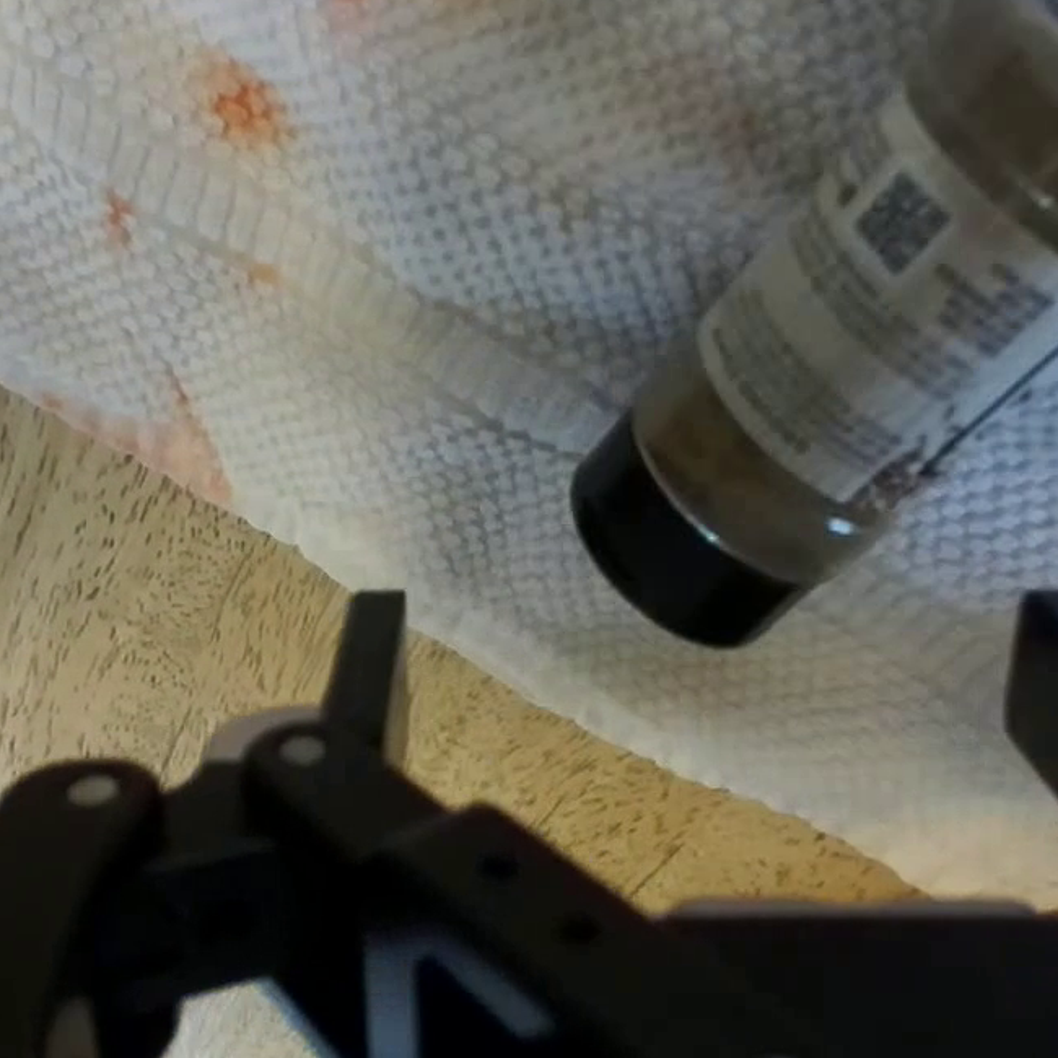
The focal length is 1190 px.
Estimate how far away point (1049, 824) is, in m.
0.26
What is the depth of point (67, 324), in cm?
25.2
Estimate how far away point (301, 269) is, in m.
0.23
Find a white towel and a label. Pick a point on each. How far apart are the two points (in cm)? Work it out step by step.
White towel: pixel (388, 145), depth ≈ 20.9 cm
Label: pixel (909, 303), depth ≈ 16.0 cm
Gap in the image plane ≈ 8.2 cm
Depth gap = 20.9 − 16.0 = 4.9 cm
Total distance = √(gap in the image plane² + depth gap²) = √(8.2² + 4.9²) = 9.6 cm
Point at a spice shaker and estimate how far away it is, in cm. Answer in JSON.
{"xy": [1039, 186], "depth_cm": 14.9}
